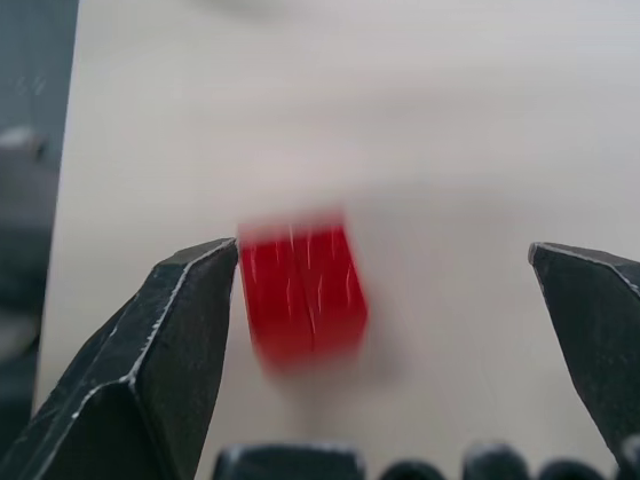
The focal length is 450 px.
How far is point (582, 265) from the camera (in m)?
0.083
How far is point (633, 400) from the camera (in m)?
0.069
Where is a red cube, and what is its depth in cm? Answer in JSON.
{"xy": [301, 294], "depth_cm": 12.1}
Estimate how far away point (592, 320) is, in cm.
8.0
